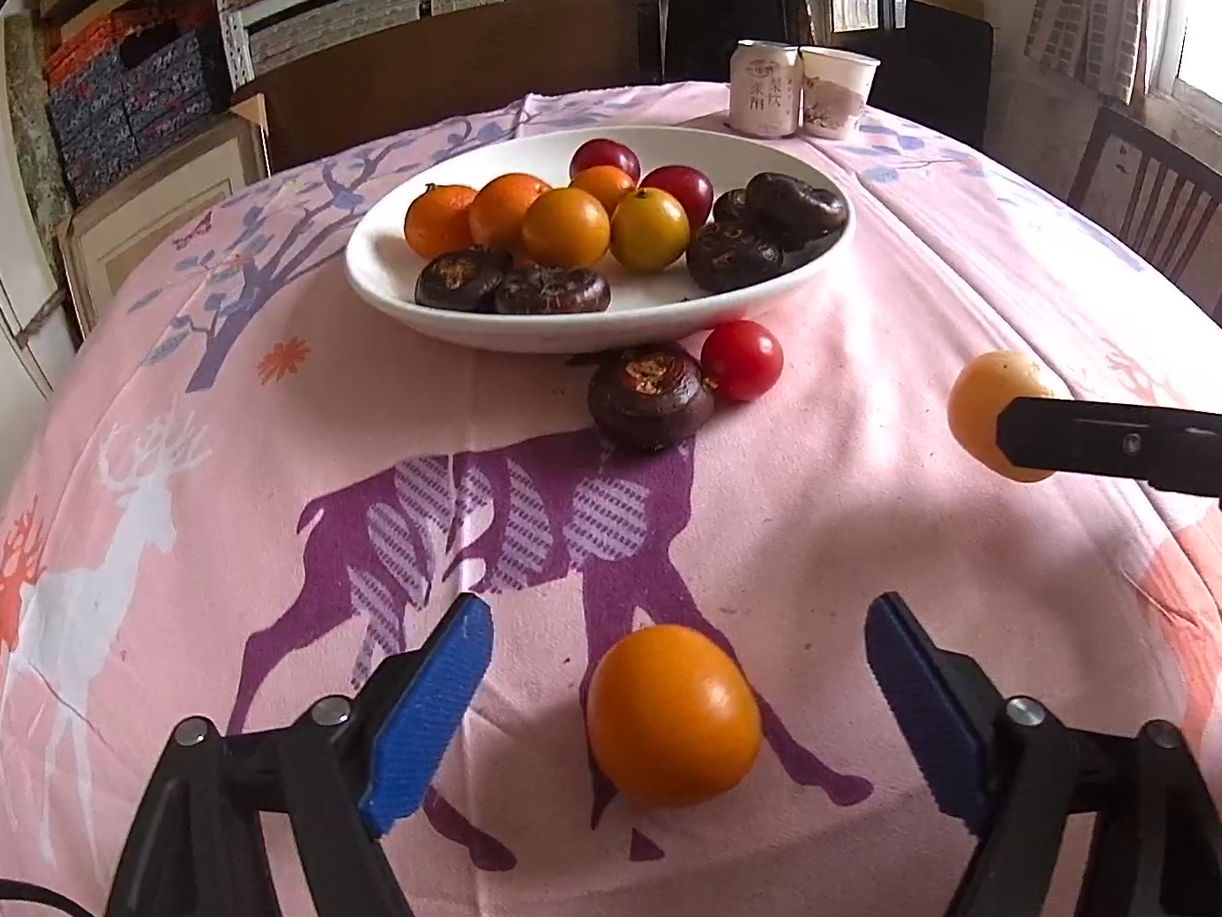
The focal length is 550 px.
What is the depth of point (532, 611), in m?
0.142
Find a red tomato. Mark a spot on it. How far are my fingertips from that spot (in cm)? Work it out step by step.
Where the fingertips would meet: at (675, 600), depth ≈ 13.1 cm
Red tomato: at (743, 359), depth ≈ 18.1 cm
Ahead = object depth - fingertip depth = 18.1 - 13.1 = 5.0 cm
Right of the fingertips ≈ 2.3 cm
Down from the fingertips ≈ -6.8 cm
Total distance = √(ahead² + right² + down²) = √(5.0² + 2.3² + (-6.8)²) = 8.7 cm
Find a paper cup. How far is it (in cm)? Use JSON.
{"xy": [833, 93], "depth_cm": 39.2}
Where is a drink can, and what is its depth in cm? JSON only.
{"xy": [762, 89], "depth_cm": 39.1}
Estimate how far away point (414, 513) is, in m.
0.163
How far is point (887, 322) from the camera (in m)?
0.235
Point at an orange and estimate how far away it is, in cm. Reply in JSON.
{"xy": [674, 713], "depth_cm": 9.7}
